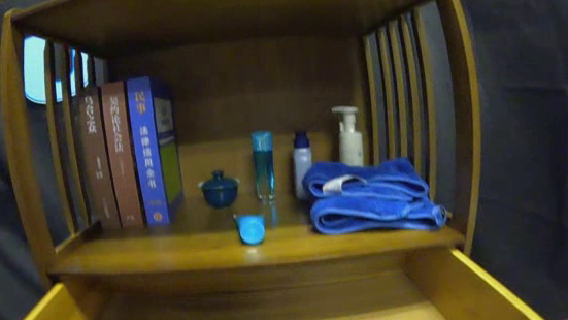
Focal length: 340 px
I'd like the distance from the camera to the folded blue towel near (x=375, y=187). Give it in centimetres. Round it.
44
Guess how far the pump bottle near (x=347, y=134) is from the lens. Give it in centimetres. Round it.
62
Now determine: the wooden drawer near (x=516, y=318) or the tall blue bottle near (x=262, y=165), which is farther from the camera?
tall blue bottle
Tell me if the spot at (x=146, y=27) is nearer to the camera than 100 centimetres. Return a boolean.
True
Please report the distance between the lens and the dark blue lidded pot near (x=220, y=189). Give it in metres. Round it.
0.58
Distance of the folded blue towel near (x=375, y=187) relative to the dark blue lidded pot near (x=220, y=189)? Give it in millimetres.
272
